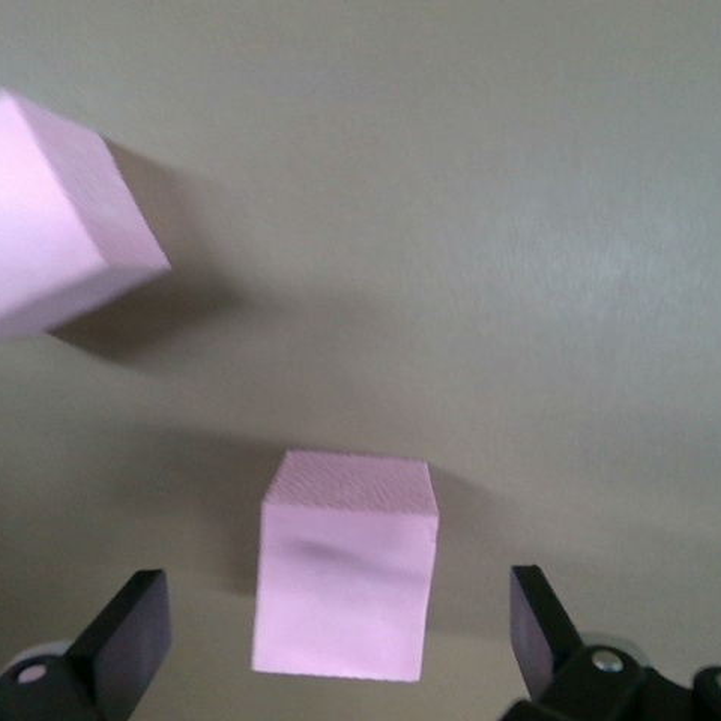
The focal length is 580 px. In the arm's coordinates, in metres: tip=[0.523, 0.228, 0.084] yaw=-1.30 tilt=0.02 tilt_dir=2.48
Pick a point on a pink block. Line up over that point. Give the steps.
Pink block: at (350, 521)
Going straight down, the gripper lands at: (347, 527)
Error right in the image ≈ 0.001 m
Error up in the image ≈ 0.002 m
Image right, in the arm's axes = (cos(yaw), sin(yaw)) = (cos(-1.30), sin(-1.30)) = (0.267, -0.964)
Image up, in the arm's axes = (-sin(yaw), cos(yaw)) = (0.964, 0.267)
Move = error right × image right + error up × image up = 0.001 × (0.267, -0.964) + 0.002 × (0.964, 0.267) = (0.002, 0.000) m
New position = tip + move = (0.523, 0.228) + (0.002, 0.000) = (0.525, 0.228) m
Distance to move = √(0.002² + 0.000²) = 0.002 m
Lined up before the move (within 0.02 m)? 0.002 < 0.02, so yes
